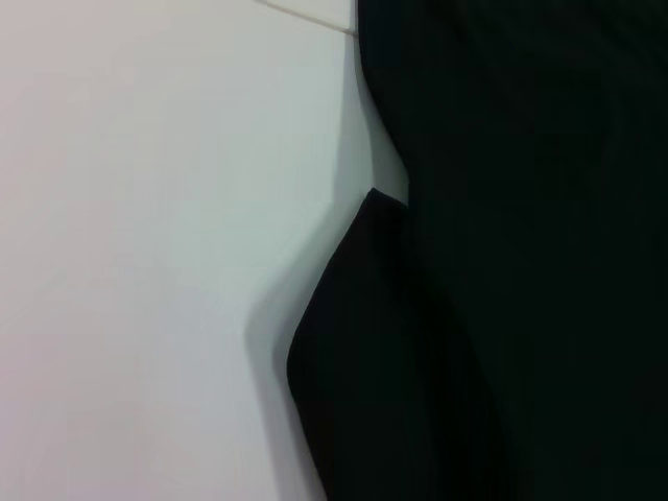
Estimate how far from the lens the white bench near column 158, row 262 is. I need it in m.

0.227

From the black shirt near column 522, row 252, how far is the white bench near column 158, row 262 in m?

0.167

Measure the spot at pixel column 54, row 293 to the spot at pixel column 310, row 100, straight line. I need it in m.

0.154

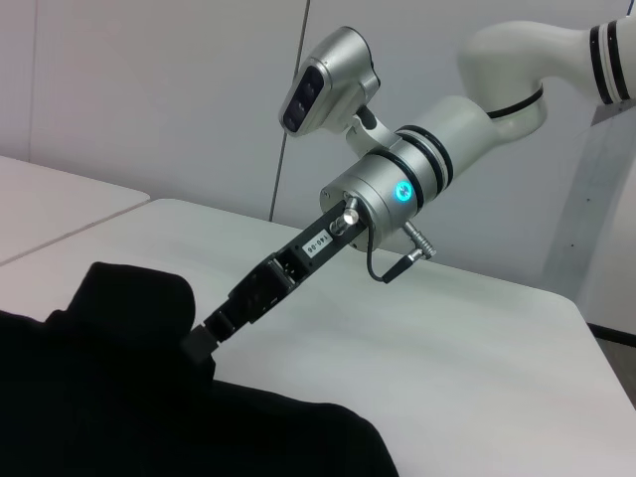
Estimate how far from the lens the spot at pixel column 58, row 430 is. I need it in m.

0.355

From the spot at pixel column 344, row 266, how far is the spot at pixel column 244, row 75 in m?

0.312

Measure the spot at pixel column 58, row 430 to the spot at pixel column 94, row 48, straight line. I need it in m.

0.669

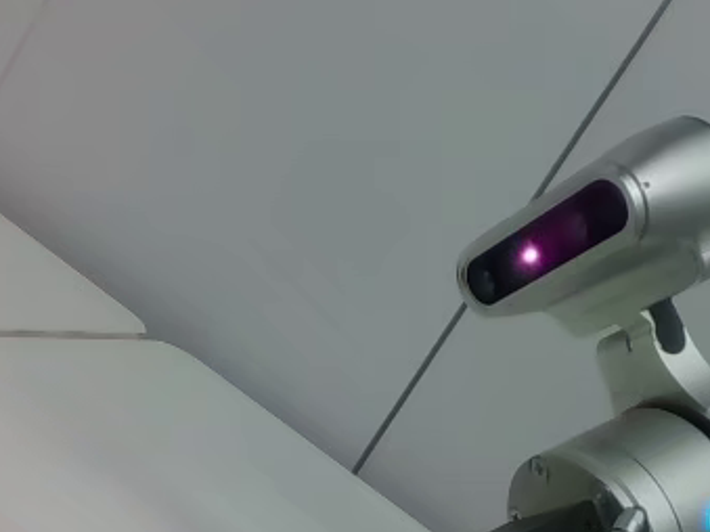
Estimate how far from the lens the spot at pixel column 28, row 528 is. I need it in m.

0.510

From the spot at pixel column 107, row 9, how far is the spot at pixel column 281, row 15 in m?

0.135

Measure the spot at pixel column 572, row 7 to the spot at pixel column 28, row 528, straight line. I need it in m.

0.523

